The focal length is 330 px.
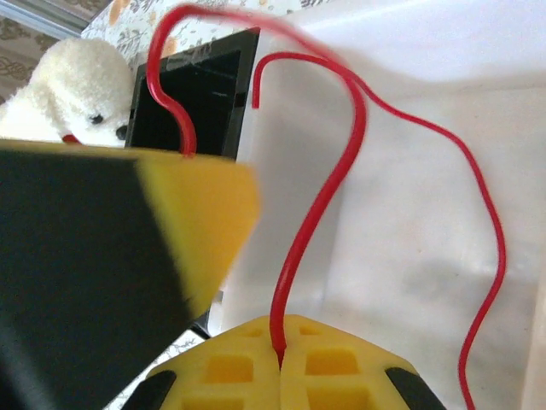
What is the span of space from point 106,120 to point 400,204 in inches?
12.98

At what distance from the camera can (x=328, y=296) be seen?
19.7 centimetres

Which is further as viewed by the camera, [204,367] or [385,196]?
[385,196]

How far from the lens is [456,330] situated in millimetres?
152

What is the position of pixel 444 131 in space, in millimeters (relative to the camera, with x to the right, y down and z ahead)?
(84, -36, 163)

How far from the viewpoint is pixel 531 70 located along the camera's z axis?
0.426 feet

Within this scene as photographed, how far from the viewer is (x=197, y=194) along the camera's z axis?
0.231 ft

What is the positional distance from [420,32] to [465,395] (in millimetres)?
152

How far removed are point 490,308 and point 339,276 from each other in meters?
0.076

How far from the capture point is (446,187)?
161 millimetres

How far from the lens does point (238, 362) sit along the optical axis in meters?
0.072

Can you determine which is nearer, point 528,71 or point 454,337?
point 528,71

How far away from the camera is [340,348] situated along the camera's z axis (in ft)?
0.234

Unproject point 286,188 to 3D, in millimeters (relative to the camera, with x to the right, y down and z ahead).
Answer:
(5, -8, 159)

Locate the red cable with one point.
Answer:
[341,163]

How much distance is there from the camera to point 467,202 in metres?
0.154

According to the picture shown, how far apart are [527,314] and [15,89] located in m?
0.753

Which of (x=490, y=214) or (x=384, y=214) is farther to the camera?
(x=384, y=214)
